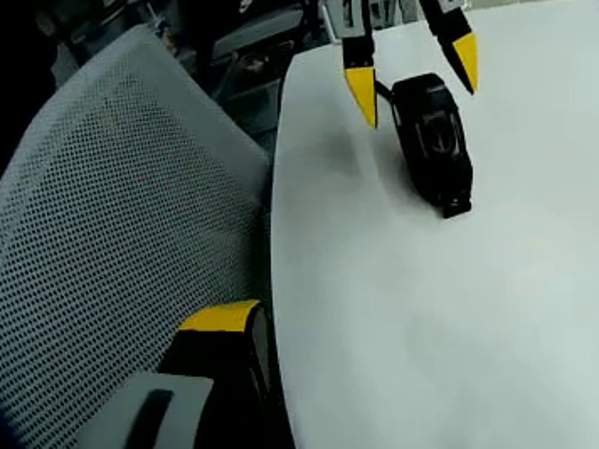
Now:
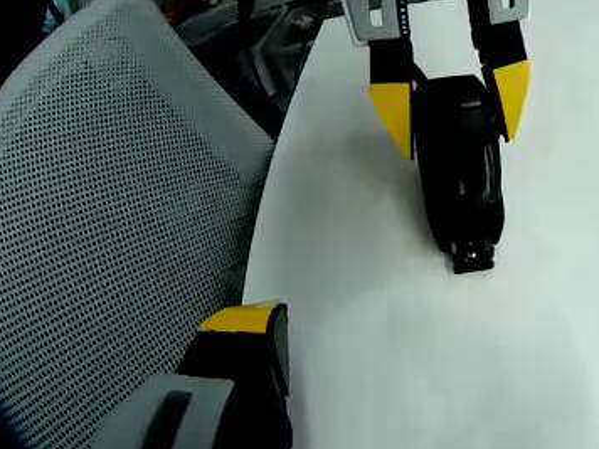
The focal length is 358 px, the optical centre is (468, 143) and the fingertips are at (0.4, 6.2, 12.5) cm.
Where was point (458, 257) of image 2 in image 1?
[443, 203]
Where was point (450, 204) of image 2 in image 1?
[429, 162]
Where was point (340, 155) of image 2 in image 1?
[329, 153]
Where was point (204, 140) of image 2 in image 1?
[211, 160]
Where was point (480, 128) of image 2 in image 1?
[444, 102]
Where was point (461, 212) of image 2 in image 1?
[440, 166]
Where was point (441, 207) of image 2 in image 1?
[423, 165]
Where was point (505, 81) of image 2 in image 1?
[462, 49]
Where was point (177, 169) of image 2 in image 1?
[195, 183]
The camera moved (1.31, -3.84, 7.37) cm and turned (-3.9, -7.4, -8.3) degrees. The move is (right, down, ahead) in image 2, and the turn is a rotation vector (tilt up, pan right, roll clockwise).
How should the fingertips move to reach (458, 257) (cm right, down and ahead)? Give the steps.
Same point in image 1: (443, 203)
Lens distortion: small
Without the rotation = (443, 203) rotated by (3.9, 7.4, 8.3) degrees = (483, 177)
Disparity in y = 177 - 257 = -80 px
Pixels from centre = 177 - 143 = 34 px
Depth = (focal length * move down - pixels from centre * move ahead) / disparity = (358 * (-3.84) - 34 * 7.37) / (-80) = (-1374.72 - 250.58) / (-80) = -1625.3 / (-80) = 20.3 cm
Right of the camera ~ -0.6 cm
Down from the camera ~ 6.6 cm
From the fingertips = (right, down, depth) - fingertips = (-0.6, 6.6, 20.3) - (0.4, 6.2, 12.5) = (-1.0, 0.4, 7.8) cm
Between the fingers? no
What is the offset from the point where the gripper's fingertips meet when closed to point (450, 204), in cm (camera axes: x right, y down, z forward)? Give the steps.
Same point in image 1: (429, 162)
Lens distortion: small
Without the rotation = (429, 162) rotated by (3.9, 7.4, 8.3) degrees = (475, 135)
Disparity in y = 135 - 204 = -69 px
Pixels from centre = 135 - 143 = -8 px
Depth = (focal length * move down - pixels from centre * move ahead) / disparity = (358 * (-3.84) - (-8) * 7.37) / (-69) = (-1374.72 - (-58.96)) / (-69) = -1315.76 / (-69) = 19.1 cm
Right of the camera = (x - centre x) * depth / focal length = (450 - 468) * 19.1 / 358 = -1.0 cm
Down from the camera = (y - centre y) * depth / focal length = (204 - 143) * 19.1 / 358 = 3.3 cm
From the fingertips = (right, down, depth) - fingertips = (-1.0, 3.3, 19.1) - (0.4, 6.2, 12.5) = (-1.4, -2.9, 6.6) cm
Between the fingers? no
